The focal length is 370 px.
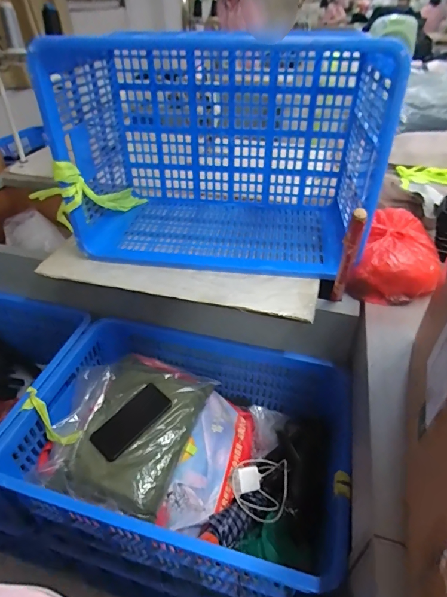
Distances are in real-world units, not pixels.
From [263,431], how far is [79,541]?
44.6cm

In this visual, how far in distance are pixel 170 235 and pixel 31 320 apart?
45.0 centimetres

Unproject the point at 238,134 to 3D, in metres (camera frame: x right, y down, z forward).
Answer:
(0.036, -0.403, 0.922)

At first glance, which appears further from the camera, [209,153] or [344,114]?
[209,153]

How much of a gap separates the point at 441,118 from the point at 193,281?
1.234 m

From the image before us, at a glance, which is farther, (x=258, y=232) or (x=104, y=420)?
(x=258, y=232)

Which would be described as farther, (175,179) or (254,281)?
(175,179)

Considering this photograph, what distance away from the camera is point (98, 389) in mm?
850

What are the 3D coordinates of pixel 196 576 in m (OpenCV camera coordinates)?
(-0.049, 0.509, 0.684)

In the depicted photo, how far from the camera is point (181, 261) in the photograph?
832mm

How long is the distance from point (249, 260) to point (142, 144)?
1.413 ft

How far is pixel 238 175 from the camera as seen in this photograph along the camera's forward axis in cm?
97.4

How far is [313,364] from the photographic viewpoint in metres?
0.816

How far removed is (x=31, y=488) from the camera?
0.608 metres

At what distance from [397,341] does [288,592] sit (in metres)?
0.441

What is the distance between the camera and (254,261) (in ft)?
2.697

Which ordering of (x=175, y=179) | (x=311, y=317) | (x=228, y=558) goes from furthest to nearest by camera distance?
1. (x=175, y=179)
2. (x=311, y=317)
3. (x=228, y=558)

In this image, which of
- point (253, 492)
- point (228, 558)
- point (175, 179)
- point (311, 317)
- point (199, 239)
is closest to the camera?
point (228, 558)

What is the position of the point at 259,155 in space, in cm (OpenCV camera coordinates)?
(9.0, -35.9, 94.2)

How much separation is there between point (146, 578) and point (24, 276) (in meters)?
0.750

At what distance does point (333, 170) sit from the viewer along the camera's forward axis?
92.7 centimetres

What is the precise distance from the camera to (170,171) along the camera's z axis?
3.252 feet

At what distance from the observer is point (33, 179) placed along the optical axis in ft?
4.115
